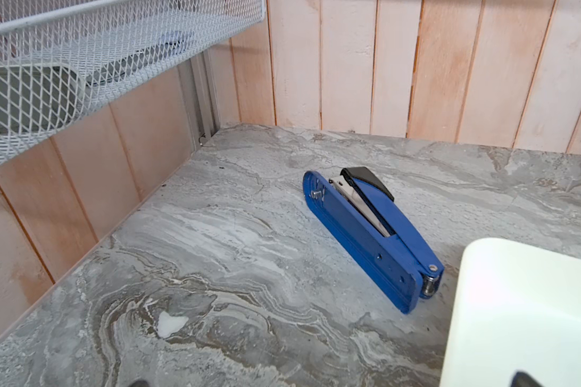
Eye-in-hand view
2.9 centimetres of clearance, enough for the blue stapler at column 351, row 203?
No

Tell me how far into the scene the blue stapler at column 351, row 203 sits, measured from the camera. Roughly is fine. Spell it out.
Thirty centimetres

